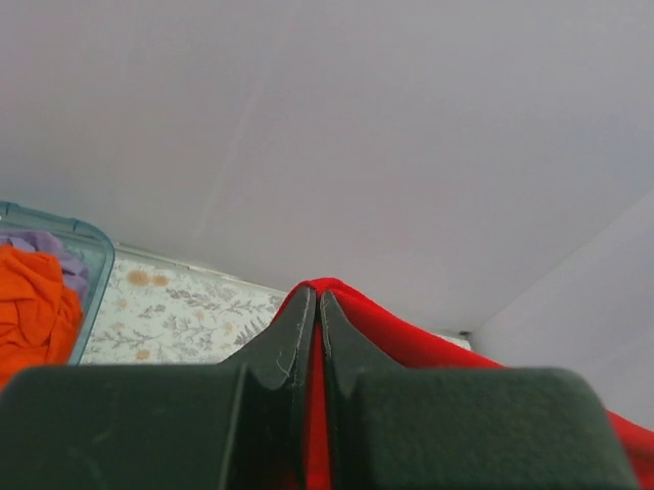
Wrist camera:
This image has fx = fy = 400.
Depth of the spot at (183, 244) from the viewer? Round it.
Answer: 82 cm
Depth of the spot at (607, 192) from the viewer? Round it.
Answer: 83 cm
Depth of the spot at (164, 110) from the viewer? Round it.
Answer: 63 cm
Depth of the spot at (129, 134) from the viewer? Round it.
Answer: 65 cm
